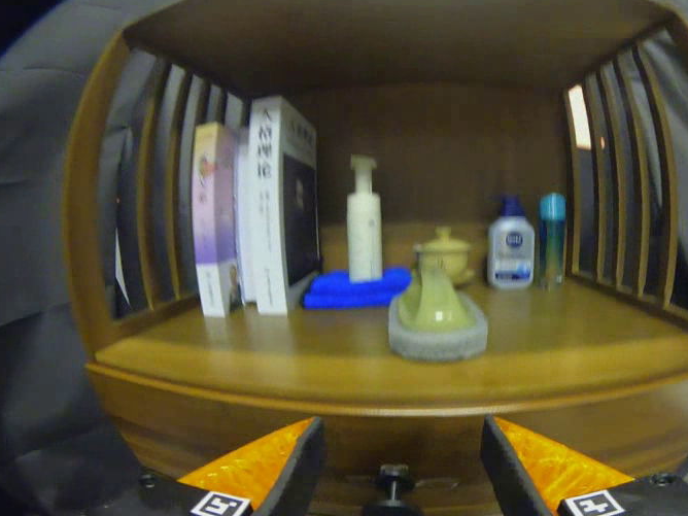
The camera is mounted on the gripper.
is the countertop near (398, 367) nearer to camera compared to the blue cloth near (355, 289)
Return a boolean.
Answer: true
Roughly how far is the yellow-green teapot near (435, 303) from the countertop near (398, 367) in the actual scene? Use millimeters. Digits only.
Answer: 61
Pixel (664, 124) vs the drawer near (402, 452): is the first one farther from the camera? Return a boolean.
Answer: true
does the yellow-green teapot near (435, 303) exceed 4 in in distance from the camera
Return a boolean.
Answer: true
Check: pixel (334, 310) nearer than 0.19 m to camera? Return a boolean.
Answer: false
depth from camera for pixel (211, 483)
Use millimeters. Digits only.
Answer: 79
